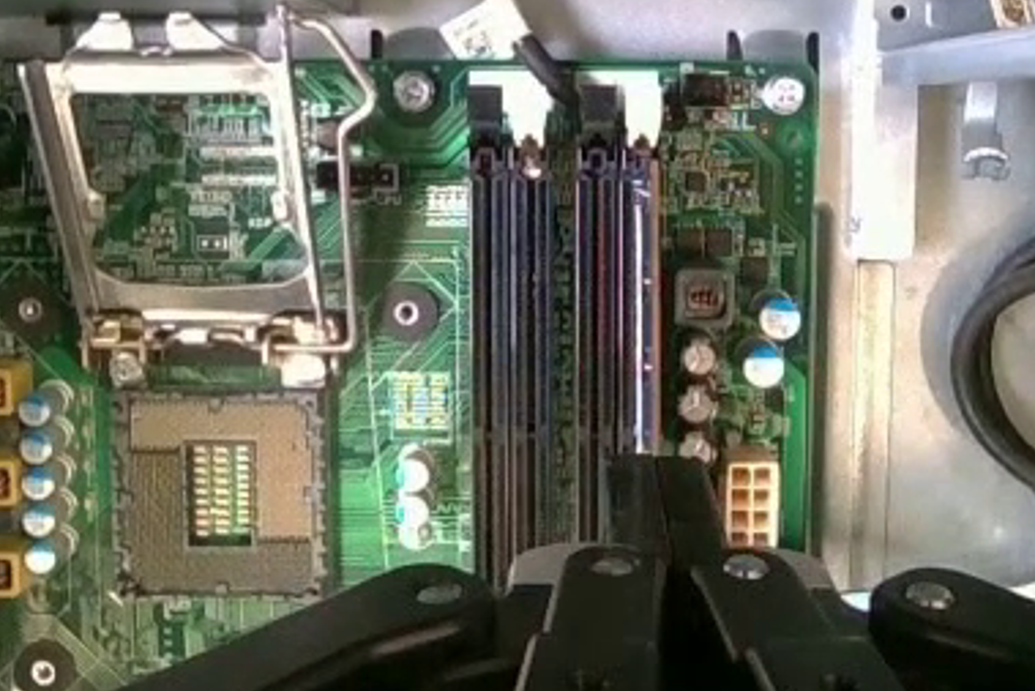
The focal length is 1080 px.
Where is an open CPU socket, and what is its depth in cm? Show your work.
Position in the image: (208, 482)
Edges: (121, 494), (320, 494)
Span in pixels = 320 - 121 = 199 px
Real span: about 4.0 cm
Distance from the camera = focal length * real span / span in pixels = 1080 * 4.0 / 199 = 21.7 cm
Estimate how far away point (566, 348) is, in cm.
21.1
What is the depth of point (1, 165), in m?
0.210
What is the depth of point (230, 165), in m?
0.212
